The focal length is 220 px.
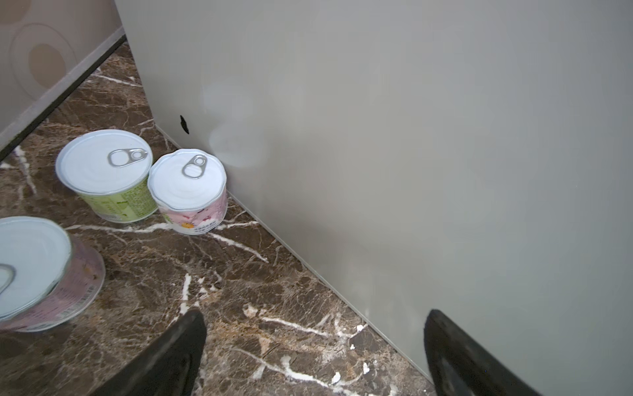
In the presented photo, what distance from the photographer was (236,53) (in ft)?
0.510

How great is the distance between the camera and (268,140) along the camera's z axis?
191 mm

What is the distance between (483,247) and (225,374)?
250mm

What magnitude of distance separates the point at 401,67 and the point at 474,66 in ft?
0.093

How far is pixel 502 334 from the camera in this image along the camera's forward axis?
0.161 meters

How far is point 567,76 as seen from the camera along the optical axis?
7.6 cm

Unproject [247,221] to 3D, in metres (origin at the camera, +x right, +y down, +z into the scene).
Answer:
(-0.091, 0.030, 0.304)

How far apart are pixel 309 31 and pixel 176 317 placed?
268mm

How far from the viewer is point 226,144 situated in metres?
0.238

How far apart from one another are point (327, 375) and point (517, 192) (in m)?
0.249

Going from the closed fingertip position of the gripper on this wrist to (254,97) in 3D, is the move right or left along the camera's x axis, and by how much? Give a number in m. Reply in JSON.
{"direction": "left", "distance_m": 0.045}

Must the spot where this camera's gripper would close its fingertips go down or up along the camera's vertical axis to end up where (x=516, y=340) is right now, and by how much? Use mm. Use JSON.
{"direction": "down", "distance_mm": 43}

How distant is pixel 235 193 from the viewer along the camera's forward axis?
0.296 meters

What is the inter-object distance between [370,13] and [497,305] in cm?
18.1

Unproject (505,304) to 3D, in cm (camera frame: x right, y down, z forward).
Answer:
(12.5, 6.4, 14.4)

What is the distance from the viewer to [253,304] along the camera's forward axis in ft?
0.846

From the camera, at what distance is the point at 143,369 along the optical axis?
6.4 centimetres

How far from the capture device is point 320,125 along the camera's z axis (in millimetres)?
150

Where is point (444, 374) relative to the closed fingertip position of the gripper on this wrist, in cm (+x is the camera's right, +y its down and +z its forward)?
(5.0, 1.1, -1.0)

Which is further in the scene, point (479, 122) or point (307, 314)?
point (307, 314)

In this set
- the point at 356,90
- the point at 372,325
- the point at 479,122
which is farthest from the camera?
the point at 372,325

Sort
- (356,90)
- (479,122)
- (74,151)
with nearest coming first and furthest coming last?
(479,122) < (356,90) < (74,151)

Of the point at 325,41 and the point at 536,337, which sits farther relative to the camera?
the point at 536,337

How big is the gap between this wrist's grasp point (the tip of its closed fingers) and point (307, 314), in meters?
0.195

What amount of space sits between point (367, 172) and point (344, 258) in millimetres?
110

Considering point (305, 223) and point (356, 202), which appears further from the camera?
point (305, 223)

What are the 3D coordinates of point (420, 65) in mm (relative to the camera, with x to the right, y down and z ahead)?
(47, -55, 98)
